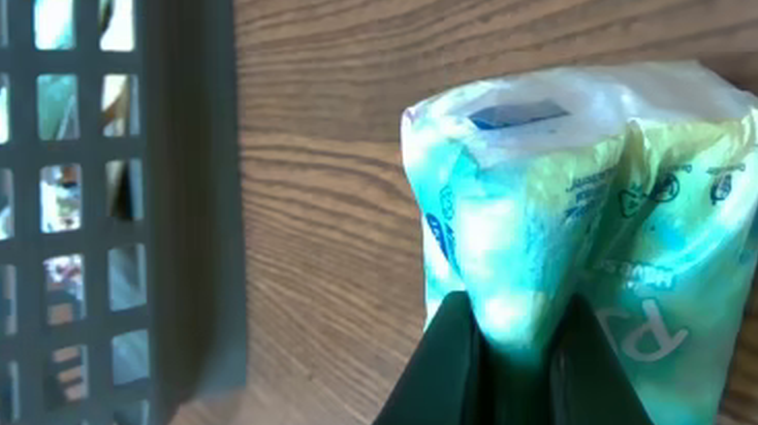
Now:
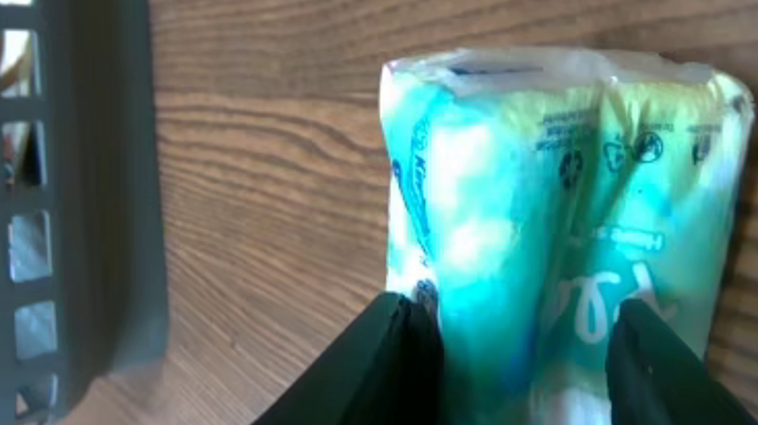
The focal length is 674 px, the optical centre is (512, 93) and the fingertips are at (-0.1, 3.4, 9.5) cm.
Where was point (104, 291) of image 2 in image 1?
[190, 323]
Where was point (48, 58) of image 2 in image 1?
[144, 98]
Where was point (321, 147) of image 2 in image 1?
[400, 189]
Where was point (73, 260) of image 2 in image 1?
[163, 291]
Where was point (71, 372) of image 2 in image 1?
[160, 398]
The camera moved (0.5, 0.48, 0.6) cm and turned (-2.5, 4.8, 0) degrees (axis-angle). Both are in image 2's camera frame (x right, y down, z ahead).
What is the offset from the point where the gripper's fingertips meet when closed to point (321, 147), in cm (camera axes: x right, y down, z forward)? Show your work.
In image 1: (400, 189)
Lens distortion: small
Corrected for the turn = (400, 189) rotated by (2.5, -4.8, 0) degrees = (342, 161)
Shift in x = 342 − 321 = 21 px
Pixels from centre = 342 − 512 = -170 px
Depth = (focal length × move right − pixels from centre × move ahead) / shift = (674 × 0.5 − (-170) × 0.6) / 21 = (337 − (-102)) / 21 = 439 / 21 = 20.9 cm
Right of the camera = (x − centre x) × depth / focal length = (321 − 512) × 20.9 / 674 = -5.9 cm
Down from the camera = (y − centre y) × depth / focal length = (147 − 93) × 20.9 / 674 = 1.7 cm
From the fingertips = (right, down, depth) − fingertips = (-5.9, 1.7, 20.9) − (-0.1, 3.4, 9.5) = (-5.8, -1.7, 11.4) cm
Between the fingers? no
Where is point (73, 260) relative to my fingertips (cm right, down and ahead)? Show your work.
In image 1: (163, 291)
Lens distortion: small, but the point shifts too little to triangulate reliably
Depth ≈ 27.1 cm
Right of the camera ≈ -17.9 cm
Down from the camera ≈ 6.8 cm
From the fingertips = (right, down, depth) − fingertips = (-17.9, 6.8, 27.1) − (-0.1, 3.4, 9.5) = (-17.8, 3.4, 17.6) cm
Between the fingers? no
